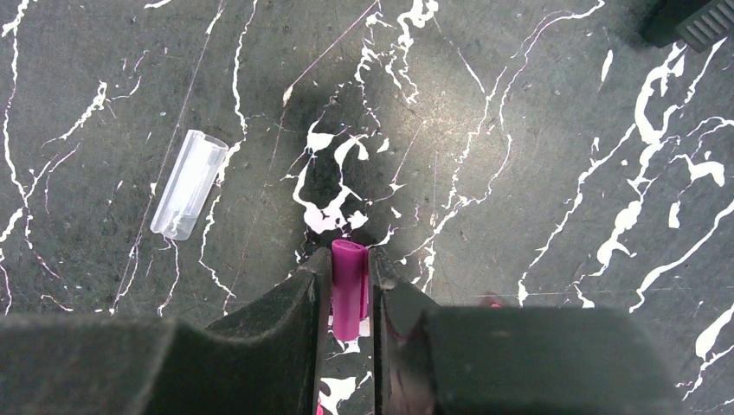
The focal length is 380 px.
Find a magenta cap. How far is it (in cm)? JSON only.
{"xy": [350, 254], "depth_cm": 14.1}
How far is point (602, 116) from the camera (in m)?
0.140
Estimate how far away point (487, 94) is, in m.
0.136
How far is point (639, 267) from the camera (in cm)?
15.8
